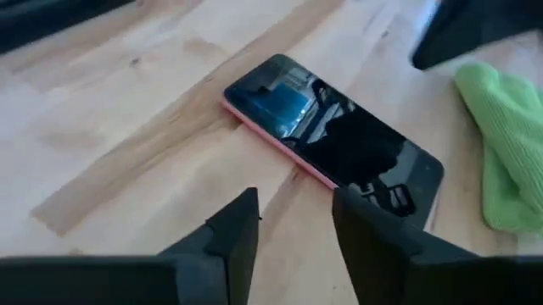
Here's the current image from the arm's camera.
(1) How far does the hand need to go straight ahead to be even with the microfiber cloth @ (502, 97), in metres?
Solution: Roughly 0.126 metres ahead of the tips.
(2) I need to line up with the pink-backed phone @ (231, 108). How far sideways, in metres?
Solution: That's 0.037 metres to the left.
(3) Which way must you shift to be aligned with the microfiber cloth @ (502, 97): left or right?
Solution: Looks like right.
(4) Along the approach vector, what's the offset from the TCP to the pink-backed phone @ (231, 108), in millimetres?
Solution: Approx. 75 millimetres.
